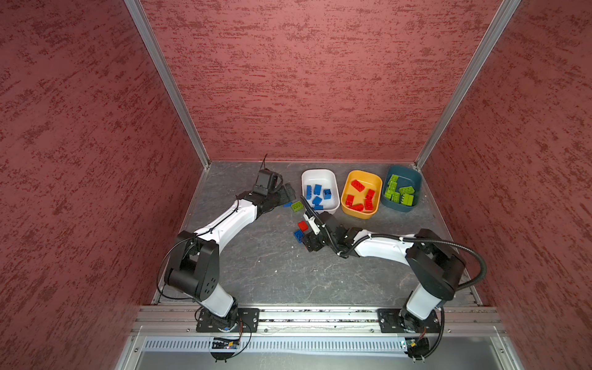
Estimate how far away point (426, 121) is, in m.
1.077
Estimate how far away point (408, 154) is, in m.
1.240
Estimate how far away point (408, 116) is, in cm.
105.1
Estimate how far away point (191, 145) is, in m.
1.145
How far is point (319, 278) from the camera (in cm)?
84.7
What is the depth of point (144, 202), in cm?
78.4
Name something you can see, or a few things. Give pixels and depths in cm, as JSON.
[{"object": "red lego brick small", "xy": [356, 183], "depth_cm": 112.1}, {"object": "green lego brick", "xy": [393, 182], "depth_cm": 111.3}, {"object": "green lego brick", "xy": [392, 187], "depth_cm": 108.1}, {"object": "green lego brick flat", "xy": [407, 190], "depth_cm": 109.8}, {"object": "green lego brick on side", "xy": [407, 199], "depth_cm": 104.4}, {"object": "yellow plastic container", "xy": [361, 194], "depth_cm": 109.7}]
